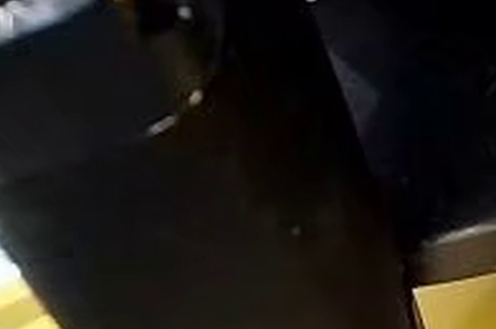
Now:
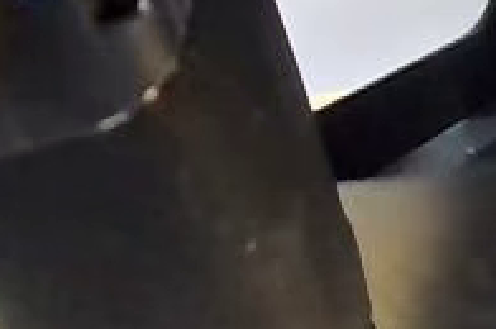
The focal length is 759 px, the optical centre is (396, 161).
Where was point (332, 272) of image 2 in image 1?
on the gripper
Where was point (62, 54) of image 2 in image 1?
on the gripper
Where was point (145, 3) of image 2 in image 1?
on the gripper
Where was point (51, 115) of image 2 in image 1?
on the gripper
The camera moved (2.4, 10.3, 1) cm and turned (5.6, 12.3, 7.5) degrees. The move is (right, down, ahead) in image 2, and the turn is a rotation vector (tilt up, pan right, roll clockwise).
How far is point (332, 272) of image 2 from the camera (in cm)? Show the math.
In image 1: it moves with the camera, so can't triangulate
Estimated depth ≈ 8.1 cm
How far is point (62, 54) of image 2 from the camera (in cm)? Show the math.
In image 1: it moves with the camera, so can't triangulate
Estimated depth ≈ 5.8 cm
